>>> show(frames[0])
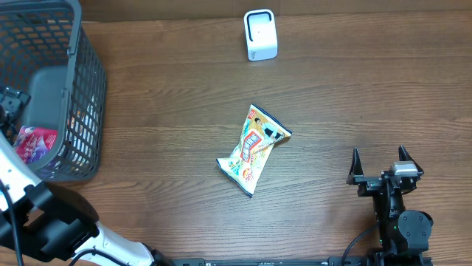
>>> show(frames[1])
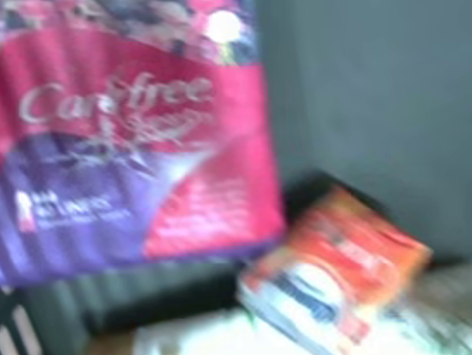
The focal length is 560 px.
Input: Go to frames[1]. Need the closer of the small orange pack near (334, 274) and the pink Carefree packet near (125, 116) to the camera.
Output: the pink Carefree packet
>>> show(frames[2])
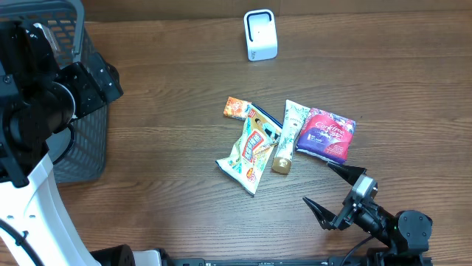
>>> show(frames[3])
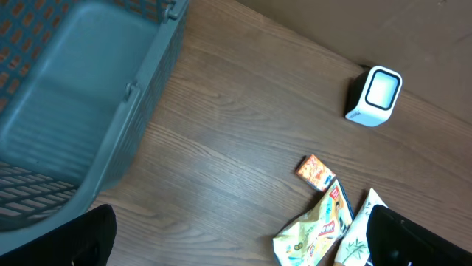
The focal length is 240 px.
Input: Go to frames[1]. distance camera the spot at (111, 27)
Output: 222 millimeters
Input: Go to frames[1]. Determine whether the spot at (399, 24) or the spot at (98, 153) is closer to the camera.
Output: the spot at (98, 153)
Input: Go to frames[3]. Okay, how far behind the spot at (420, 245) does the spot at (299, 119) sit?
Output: 516 millimeters
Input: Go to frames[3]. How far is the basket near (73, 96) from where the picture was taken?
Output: 460 millimeters
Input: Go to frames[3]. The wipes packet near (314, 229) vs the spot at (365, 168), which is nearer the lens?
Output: the wipes packet near (314, 229)
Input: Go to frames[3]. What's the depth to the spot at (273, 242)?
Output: 460 millimeters
